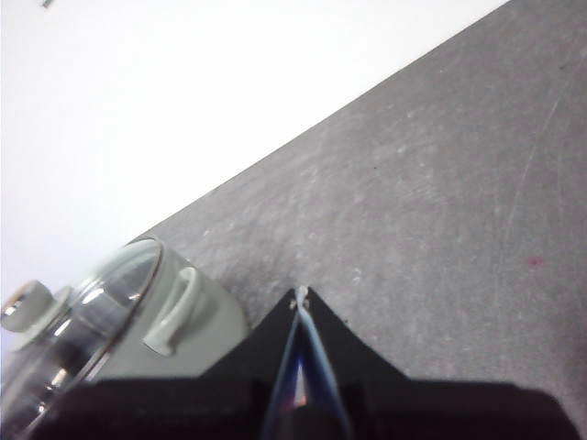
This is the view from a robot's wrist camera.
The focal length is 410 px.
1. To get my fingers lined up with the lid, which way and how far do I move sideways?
left 21.4 cm
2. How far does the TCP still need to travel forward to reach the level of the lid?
20.3 cm
